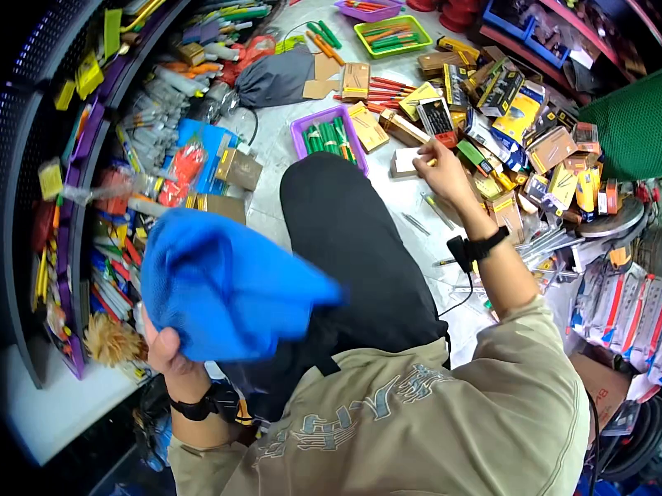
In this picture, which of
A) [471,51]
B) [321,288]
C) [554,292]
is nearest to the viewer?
[321,288]

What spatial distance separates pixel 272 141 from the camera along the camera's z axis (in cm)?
86.7

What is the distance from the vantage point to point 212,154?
74.1 centimetres

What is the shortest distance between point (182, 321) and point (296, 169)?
0.935 ft

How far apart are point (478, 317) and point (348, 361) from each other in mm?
676

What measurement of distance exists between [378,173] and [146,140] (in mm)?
820

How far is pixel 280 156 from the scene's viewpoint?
868mm

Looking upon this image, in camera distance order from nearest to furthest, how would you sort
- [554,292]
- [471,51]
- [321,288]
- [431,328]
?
[321,288], [431,328], [471,51], [554,292]

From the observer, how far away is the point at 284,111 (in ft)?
2.791

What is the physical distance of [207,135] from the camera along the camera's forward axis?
73.5cm

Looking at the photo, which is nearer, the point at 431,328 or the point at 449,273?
the point at 431,328

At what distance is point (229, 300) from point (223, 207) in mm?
642

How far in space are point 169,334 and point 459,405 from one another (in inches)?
10.93

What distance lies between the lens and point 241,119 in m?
0.869

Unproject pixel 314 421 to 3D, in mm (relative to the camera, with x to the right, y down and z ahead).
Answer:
(-29, 227, 280)

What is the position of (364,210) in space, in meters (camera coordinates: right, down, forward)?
(0.046, -0.053, 0.351)

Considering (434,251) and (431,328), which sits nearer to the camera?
(431,328)

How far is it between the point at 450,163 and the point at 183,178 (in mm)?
798

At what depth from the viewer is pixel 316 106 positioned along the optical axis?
840 millimetres

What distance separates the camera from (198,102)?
31.46 inches

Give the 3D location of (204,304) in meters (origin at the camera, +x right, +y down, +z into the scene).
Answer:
(-0.094, 0.041, 0.168)

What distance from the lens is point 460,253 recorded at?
41.3 cm
